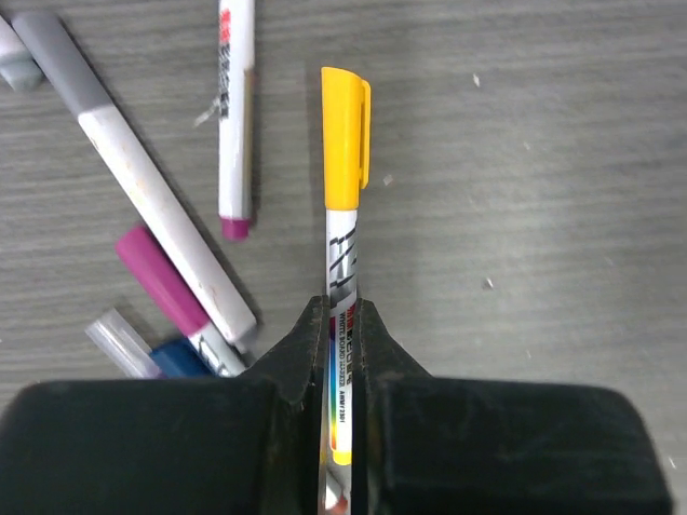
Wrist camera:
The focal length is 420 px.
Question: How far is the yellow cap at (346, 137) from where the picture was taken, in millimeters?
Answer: It's roughly 127 millimeters from the lens.

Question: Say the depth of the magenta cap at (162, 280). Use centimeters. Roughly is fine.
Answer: The camera is 15 centimeters from the magenta cap at (162, 280).

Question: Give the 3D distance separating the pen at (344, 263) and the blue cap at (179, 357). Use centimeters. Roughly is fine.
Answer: It comes to 7 centimeters.

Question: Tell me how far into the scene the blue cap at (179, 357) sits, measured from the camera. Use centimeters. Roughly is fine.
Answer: About 15 centimeters from the camera.

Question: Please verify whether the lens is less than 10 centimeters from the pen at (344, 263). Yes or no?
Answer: No.

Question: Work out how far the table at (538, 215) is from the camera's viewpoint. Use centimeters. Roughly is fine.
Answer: 15 centimeters, roughly.

